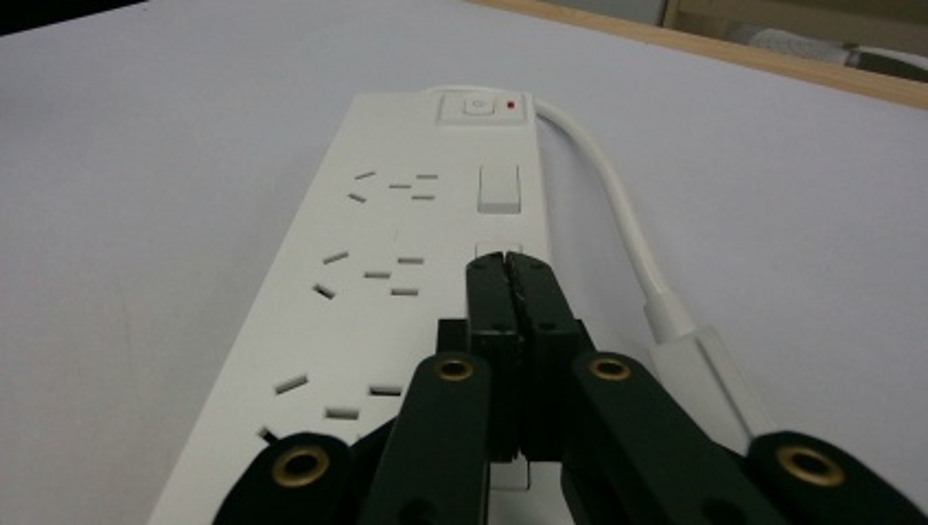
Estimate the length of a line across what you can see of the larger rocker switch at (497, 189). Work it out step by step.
Physical span: about 1.4 cm
Edges: (480, 189), (519, 189)
Span in the image = 519 - 480 = 39 px
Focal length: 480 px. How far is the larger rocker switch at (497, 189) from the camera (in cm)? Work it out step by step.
Distance from the camera = focal length * physical span / span in the image = 480 * 1.4 / 39 = 17.2 cm
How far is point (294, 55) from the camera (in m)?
0.33
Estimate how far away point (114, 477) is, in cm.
12.3
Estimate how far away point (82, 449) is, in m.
0.13
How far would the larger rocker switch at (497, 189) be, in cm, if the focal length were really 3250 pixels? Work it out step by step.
Distance from the camera = focal length * physical span / span in the image = 3250 * 1.4 / 39 = 116.7 cm
